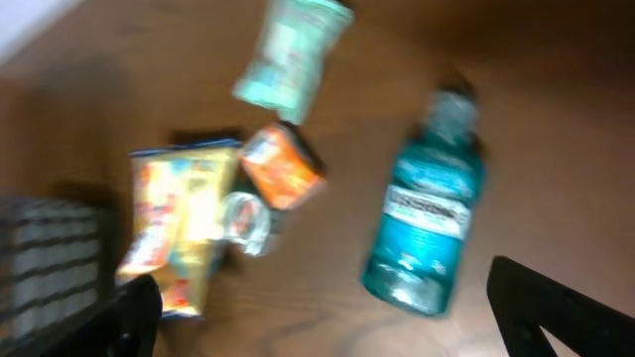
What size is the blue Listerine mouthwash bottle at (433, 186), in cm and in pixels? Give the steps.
Physical size ≈ 18.7 cm
Opposite edges: (400, 307), (461, 89)
Size in pixels = √((461 − 400)² + (307 − 89)²) = 226 px
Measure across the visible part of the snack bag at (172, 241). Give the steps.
Physical size ≈ 17.4 cm
Opposite edges: (163, 310), (186, 147)
Size in pixels = √((186 − 163)² + (310 − 147)²) = 165 px
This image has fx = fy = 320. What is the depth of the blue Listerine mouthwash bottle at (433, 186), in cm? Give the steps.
Distance from the camera = focal length × physical size / size in pixels = 320 × 18.7 / 226 = 26.5 cm
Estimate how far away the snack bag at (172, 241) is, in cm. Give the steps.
Distance from the camera = focal length × physical size / size in pixels = 320 × 17.4 / 165 = 33.7 cm
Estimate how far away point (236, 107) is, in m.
0.379
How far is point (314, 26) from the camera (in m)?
0.304
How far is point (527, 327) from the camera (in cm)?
8.0
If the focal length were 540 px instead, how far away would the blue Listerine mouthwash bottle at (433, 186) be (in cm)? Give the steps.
Distance from the camera = focal length × physical size / size in pixels = 540 × 18.7 / 226 = 44.7 cm
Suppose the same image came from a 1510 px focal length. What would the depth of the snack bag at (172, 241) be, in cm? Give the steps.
Distance from the camera = focal length × physical size / size in pixels = 1510 × 17.4 / 165 = 159.2 cm
